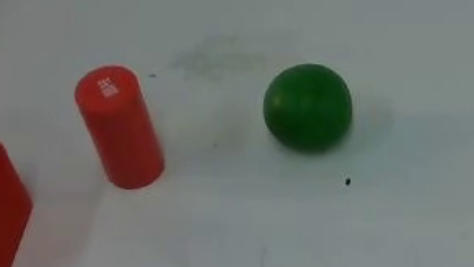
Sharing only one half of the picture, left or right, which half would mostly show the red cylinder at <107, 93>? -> left
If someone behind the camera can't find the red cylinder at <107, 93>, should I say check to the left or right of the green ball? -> left
